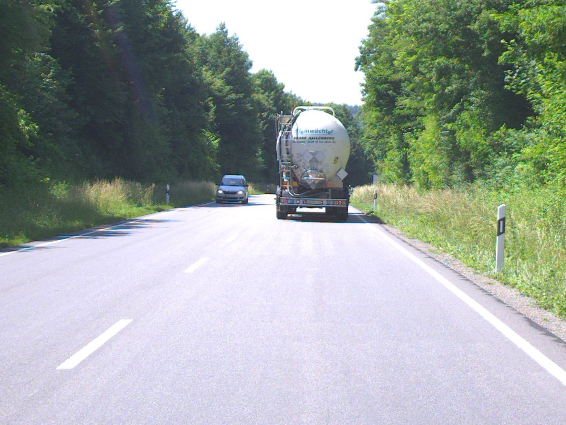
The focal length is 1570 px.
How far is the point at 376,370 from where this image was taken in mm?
12223

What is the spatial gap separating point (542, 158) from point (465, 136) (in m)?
23.4

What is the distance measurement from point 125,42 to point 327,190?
88.0 ft

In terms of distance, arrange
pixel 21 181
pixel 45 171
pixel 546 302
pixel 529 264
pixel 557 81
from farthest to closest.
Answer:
pixel 45 171
pixel 21 181
pixel 557 81
pixel 529 264
pixel 546 302

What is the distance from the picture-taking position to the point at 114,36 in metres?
76.7

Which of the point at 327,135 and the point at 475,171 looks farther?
the point at 475,171

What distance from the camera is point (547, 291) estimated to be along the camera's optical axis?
66.8 feet

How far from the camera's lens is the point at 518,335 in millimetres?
14809

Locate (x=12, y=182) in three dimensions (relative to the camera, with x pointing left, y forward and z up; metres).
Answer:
(9.43, 55.10, 1.05)

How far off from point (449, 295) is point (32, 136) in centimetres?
4373

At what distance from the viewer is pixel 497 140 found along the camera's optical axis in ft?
197

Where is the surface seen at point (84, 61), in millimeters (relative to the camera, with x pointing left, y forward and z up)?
(9863, 78535, 7433)

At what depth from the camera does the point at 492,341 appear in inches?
564

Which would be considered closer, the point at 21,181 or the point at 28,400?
the point at 28,400

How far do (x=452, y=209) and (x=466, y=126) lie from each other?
29418 mm

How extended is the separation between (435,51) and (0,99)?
2322 centimetres

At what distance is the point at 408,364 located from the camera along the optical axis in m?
12.6

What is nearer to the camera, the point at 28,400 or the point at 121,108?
the point at 28,400

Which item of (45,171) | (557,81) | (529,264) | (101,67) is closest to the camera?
(529,264)

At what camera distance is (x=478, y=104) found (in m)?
61.4

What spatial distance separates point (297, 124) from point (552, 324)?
36432 millimetres

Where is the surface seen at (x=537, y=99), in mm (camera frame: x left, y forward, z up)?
(-9091, 56046, 4020)

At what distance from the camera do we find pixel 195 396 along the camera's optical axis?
10.8 metres
